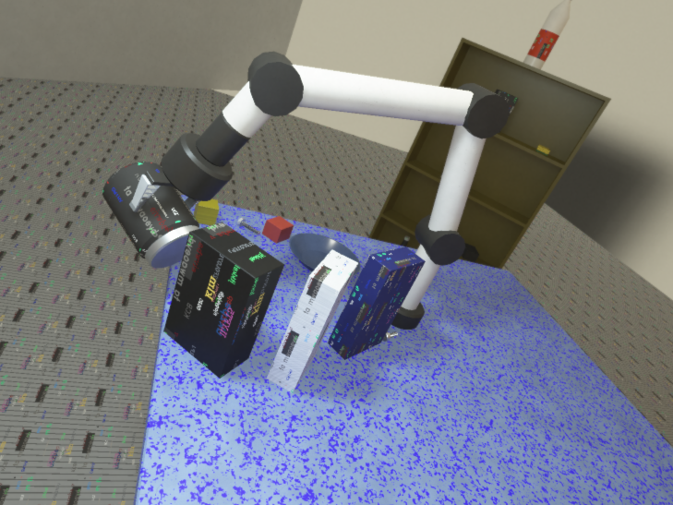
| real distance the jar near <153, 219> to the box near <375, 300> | 31.6 cm |
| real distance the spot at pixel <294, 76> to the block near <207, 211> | 40.7 cm |
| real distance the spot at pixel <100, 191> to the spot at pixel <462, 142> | 214.9 cm |
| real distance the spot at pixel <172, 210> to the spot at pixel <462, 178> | 42.1 cm |
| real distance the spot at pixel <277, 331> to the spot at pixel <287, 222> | 30.1 cm |
